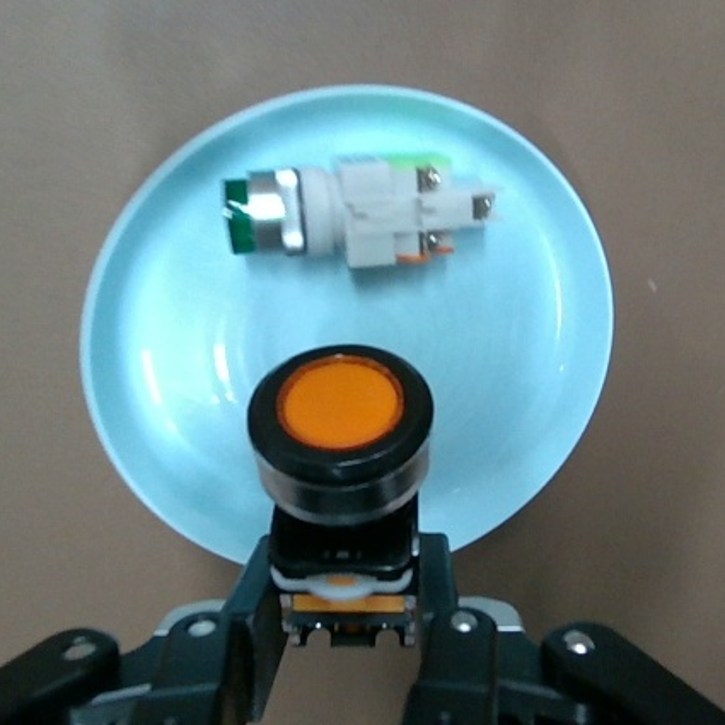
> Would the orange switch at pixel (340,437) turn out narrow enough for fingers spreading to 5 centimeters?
yes
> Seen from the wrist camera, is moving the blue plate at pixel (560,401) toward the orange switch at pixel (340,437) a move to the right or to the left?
left
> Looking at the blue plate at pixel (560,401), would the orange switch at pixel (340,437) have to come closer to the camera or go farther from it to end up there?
farther
